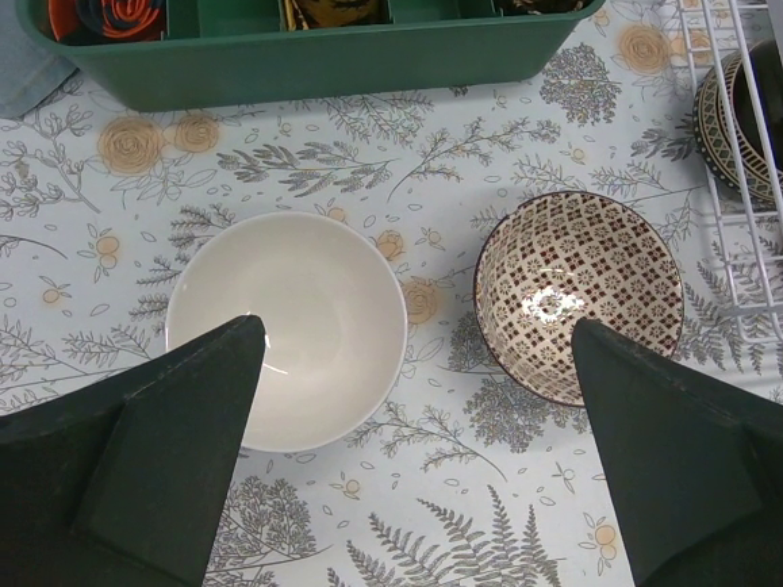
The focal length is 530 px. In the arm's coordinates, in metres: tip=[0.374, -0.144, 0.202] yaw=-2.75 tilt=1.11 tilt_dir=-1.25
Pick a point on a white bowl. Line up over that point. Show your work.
White bowl: pixel (326, 295)
Spot straight below the gripper: (386, 357)
Error right in the picture ~ -0.033 m
Error up in the picture ~ 0.040 m
Picture right, in the arm's axes = (cos(yaw), sin(yaw)) = (cos(-2.75), sin(-2.75)) = (-0.924, -0.382)
Picture up, in the arm's axes = (-sin(yaw), cos(yaw)) = (0.382, -0.924)
Move = error right * picture right + error up * picture up = -0.033 * (-0.924, -0.382) + 0.040 * (0.382, -0.924) = (0.046, -0.024) m
Goal = tip + move = (0.374, -0.144) + (0.046, -0.024) = (0.420, -0.168) m
Length of the move = sqrt(0.046**2 + (-0.024)**2) = 0.052 m
Lined up before the move (within 0.02 m)? 0.052 >= 0.02, so no
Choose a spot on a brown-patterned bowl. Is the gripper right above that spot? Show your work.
Brown-patterned bowl: pixel (572, 256)
Spot straight below the gripper: (386, 357)
Error right in the picture ~ 0.117 m
Error up in the picture ~ 0.065 m
Picture right, in the arm's axes = (cos(yaw), sin(yaw)) = (cos(-2.75), sin(-2.75)) = (-0.924, -0.382)
Picture up, in the arm's axes = (-sin(yaw), cos(yaw)) = (0.382, -0.924)
Move = error right * picture right + error up * picture up = 0.117 * (-0.924, -0.382) + 0.065 * (0.382, -0.924) = (-0.083, -0.105) m
Goal = tip + move = (0.374, -0.144) + (-0.083, -0.105) = (0.291, -0.249) m
Length of the move = sqrt((-0.083)**2 + (-0.105)**2) = 0.134 m
Lined up (within 0.02 m)? 0.134 >= 0.02, so no
